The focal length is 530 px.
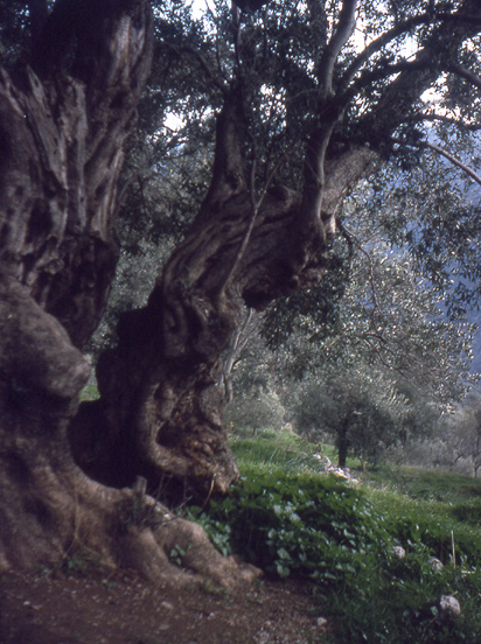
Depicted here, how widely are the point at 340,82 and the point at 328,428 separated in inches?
332

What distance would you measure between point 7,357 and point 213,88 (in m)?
3.67

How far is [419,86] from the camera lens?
16.7 ft

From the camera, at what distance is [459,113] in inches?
242

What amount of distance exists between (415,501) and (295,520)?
2511 millimetres

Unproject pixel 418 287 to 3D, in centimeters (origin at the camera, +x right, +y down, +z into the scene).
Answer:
(280, -54, 825)

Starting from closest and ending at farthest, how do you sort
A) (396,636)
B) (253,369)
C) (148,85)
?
(396,636) < (148,85) < (253,369)

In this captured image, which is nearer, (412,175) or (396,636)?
(396,636)

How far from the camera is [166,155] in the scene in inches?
255

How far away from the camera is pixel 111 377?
197 inches

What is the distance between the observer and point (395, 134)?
217 inches

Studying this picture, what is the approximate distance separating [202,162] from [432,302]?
4053 millimetres

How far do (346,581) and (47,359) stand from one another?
2872 millimetres

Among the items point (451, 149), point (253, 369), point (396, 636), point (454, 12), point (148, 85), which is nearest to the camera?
point (396, 636)

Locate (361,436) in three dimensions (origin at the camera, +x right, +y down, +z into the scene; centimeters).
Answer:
(273, 260, 1180)

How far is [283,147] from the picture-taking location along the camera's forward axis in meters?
5.08

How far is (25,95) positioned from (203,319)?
2183 mm

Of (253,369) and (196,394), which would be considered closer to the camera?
(196,394)

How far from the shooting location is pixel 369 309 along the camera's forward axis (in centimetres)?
847

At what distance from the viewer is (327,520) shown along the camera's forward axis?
4.86 metres

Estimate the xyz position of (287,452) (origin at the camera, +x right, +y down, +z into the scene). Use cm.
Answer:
(88, 242, 972)

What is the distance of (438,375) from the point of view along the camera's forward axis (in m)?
7.88

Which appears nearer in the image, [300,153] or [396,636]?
[396,636]
